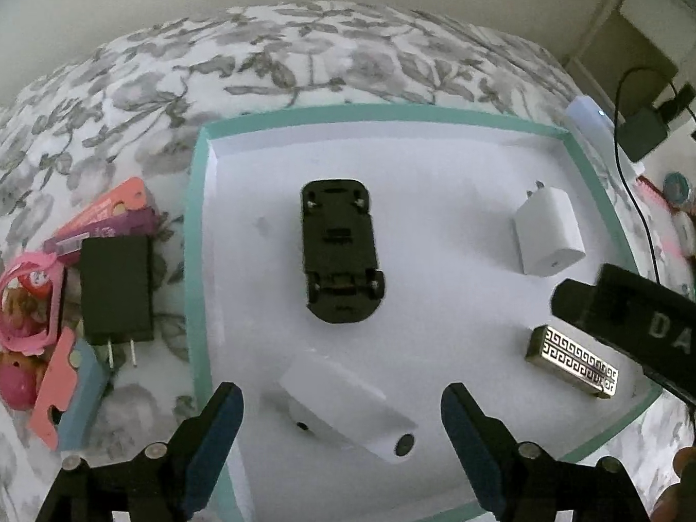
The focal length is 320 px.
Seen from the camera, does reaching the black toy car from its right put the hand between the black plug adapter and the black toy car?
No
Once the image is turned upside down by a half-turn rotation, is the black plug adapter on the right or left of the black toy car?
Right
